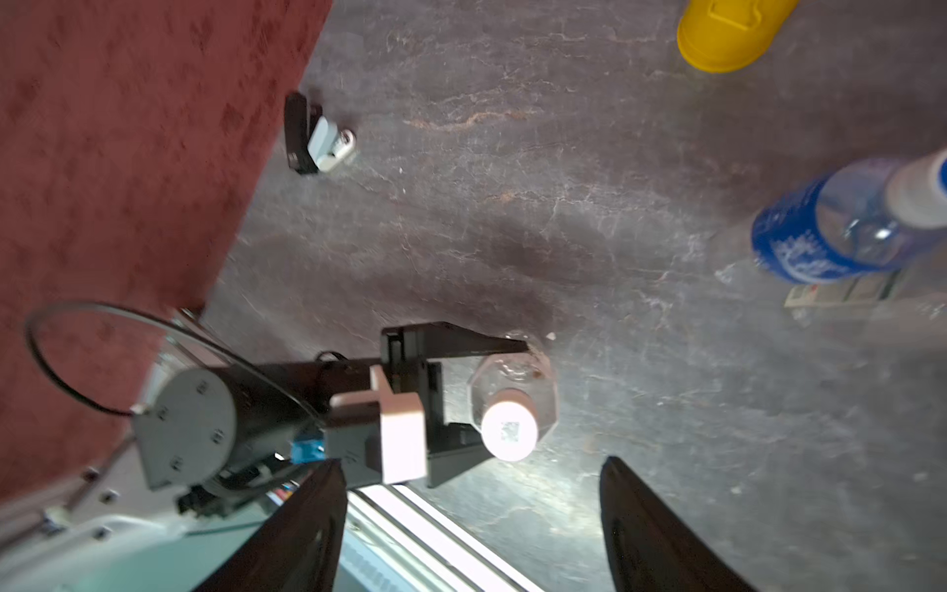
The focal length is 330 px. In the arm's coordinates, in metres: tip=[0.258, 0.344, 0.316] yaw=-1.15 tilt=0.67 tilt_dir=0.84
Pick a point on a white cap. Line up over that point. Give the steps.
White cap: at (511, 422)
Where the gripper would land: (518, 417)
Offset right in the image: about -0.004 m
Offset up in the image: about -0.002 m
Image right, in the arm's axes = (cos(yaw), sin(yaw)) = (cos(-1.15), sin(-1.15)) = (0.408, -0.913)
Image up, in the arm's axes = (-sin(yaw), cos(yaw)) = (0.913, 0.408)
Move = offset right * image right + offset up * image up = -0.004 * (0.408, -0.913) + (-0.002) * (0.913, 0.408) = (-0.003, 0.003) m
New position = tip + move = (0.258, 0.344) + (-0.003, 0.003) = (0.255, 0.347) m
Length of the move = sqrt((-0.003)^2 + 0.003^2) = 0.004 m
Lined up already (within 0.02 m)? 0.004 < 0.02, so yes
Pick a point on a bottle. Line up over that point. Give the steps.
Bottle: at (826, 243)
Where the gripper would land: (518, 417)
Offset right in the image: about 0.171 m
Offset up in the image: about 0.090 m
Image right, in the arm's axes = (cos(yaw), sin(yaw)) = (cos(-1.15), sin(-1.15)) = (0.408, -0.913)
Image up, in the arm's axes = (-sin(yaw), cos(yaw)) = (0.913, 0.408)
Move = offset right * image right + offset up * image up = 0.171 * (0.408, -0.913) + 0.090 * (0.913, 0.408) = (0.152, -0.119) m
New position = tip + move = (0.258, 0.344) + (0.152, -0.119) = (0.410, 0.225) m
Length of the move = sqrt(0.152^2 + (-0.119)^2) = 0.193 m
Lined up already (within 0.02 m)? 0.193 >= 0.02, so no
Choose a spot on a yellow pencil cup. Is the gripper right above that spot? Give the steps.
Yellow pencil cup: at (728, 31)
Where the gripper would land: (518, 417)
Offset right in the image: about 0.177 m
Offset up in the image: about 0.308 m
Image right, in the arm's axes = (cos(yaw), sin(yaw)) = (cos(-1.15), sin(-1.15)) = (0.408, -0.913)
Image up, in the arm's axes = (-sin(yaw), cos(yaw)) = (0.913, 0.408)
Move = offset right * image right + offset up * image up = 0.177 * (0.408, -0.913) + 0.308 * (0.913, 0.408) = (0.353, -0.036) m
New position = tip + move = (0.258, 0.344) + (0.353, -0.036) = (0.611, 0.308) m
Length of the move = sqrt(0.353^2 + (-0.036)^2) = 0.355 m
Lined up (within 0.02 m)? 0.355 >= 0.02, so no
